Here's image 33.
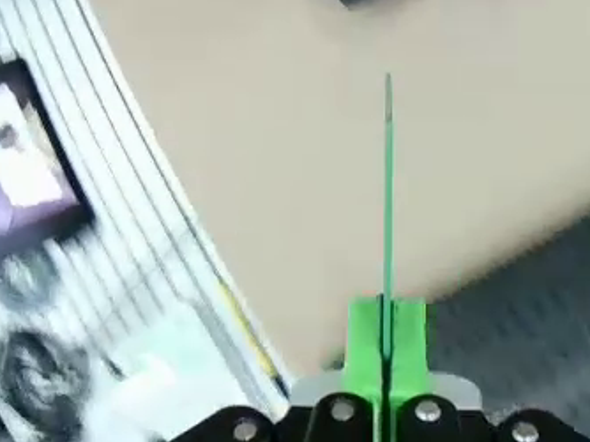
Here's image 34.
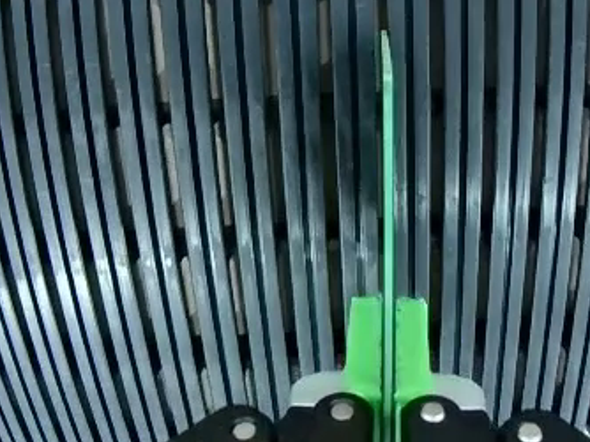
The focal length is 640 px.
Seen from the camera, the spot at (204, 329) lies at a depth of 20.7 cm.
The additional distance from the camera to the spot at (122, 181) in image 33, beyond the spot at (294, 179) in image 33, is 21.7 cm.
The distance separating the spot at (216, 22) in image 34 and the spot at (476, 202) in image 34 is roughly 9.4 cm.
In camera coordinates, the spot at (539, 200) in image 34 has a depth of 18.9 cm.
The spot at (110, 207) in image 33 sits 74.1 cm from the camera.
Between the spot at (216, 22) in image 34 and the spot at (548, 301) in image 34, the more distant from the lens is the spot at (548, 301) in image 34.
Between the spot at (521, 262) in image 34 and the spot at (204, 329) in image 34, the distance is 10.6 cm.
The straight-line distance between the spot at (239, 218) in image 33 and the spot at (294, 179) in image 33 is 6.0 cm.
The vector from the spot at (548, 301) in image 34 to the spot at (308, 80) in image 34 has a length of 10.9 cm.
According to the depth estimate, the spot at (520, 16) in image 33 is 43.5 cm from the camera.
